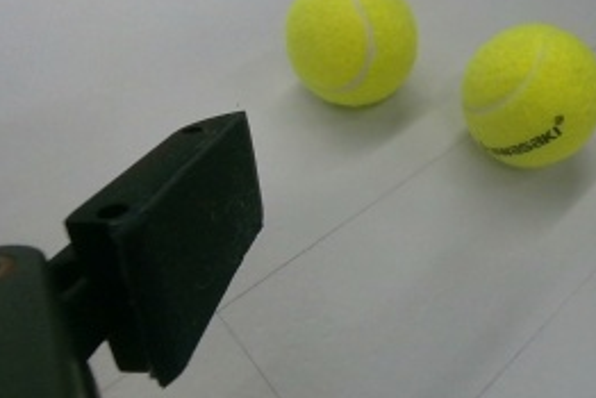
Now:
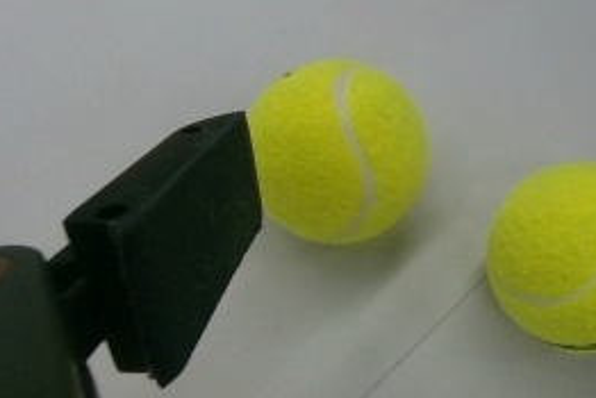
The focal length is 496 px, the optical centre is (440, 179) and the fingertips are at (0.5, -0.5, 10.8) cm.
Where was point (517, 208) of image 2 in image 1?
[477, 52]
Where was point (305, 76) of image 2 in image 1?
out of view
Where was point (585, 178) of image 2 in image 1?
[523, 25]
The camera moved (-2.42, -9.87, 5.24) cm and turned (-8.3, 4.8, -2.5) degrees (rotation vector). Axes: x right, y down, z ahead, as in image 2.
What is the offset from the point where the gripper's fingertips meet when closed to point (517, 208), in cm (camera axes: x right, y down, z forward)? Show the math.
Same point in image 1: (477, 52)
Lens distortion: small
Without the rotation = (477, 52) rotated by (8.3, -4.8, 2.5) degrees = (443, -27)
Parallax in y = -27 - 208 = -235 px
Pixels from centre = -27 - 179 = -206 px
Depth = (focal length · move down - pixels from centre · move ahead) / parallax = (496 · (-9.87) - (-206) · 5.24) / (-235) = (-4895.52 - (-1079.44)) / (-235) = -3816.08 / (-235) = 16.2 cm
Right of the camera = (x - centre x) · depth / focal length = (517 - 440) · 16.2 / 496 = 2.5 cm
Down from the camera = (y - centre y) · depth / focal length = (208 - 179) · 16.2 / 496 = 0.9 cm
From the fingertips = (right, down, depth) - fingertips = (2.5, 0.9, 16.2) - (0.5, -0.5, 10.8) = (2.0, 1.4, 5.4) cm
If I closed now, would that point be between the fingertips? no
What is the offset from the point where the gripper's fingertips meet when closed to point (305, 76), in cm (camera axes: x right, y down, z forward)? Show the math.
Same point in image 1: out of view, so can't triangulate
Depth by eye ≈ 16.2 cm
Right of the camera = (x - centre x) · depth / focal length = (305 - 440) · 16.2 / 496 = -4.4 cm
Down from the camera = (y - centre y) · depth / focal length = (76 - 179) · 16.2 / 496 = -3.4 cm
From the fingertips = (right, down, depth) - fingertips = (-4.4, -3.4, 16.2) - (0.5, -0.5, 10.8) = (-4.9, -2.9, 5.4) cm
If I closed now, would that point be between the fingertips? no
